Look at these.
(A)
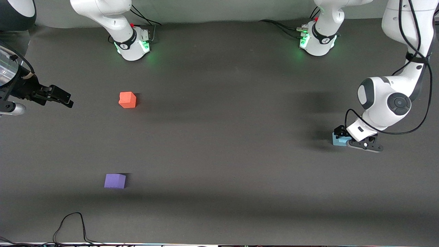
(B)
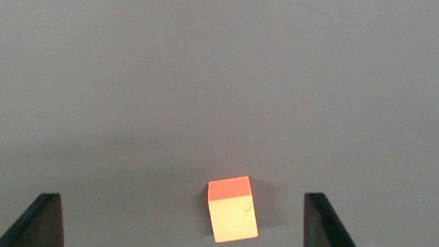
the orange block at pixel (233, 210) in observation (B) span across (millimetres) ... 62
